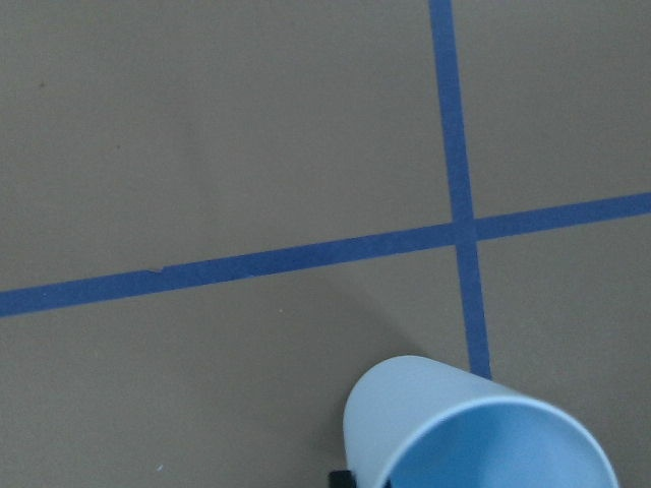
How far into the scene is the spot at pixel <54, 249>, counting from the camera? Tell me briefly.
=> Somewhere near 7.4 in.
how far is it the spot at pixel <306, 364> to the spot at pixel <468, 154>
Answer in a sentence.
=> It's about 4.6 in.
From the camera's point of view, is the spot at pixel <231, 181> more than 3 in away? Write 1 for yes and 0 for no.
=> 1
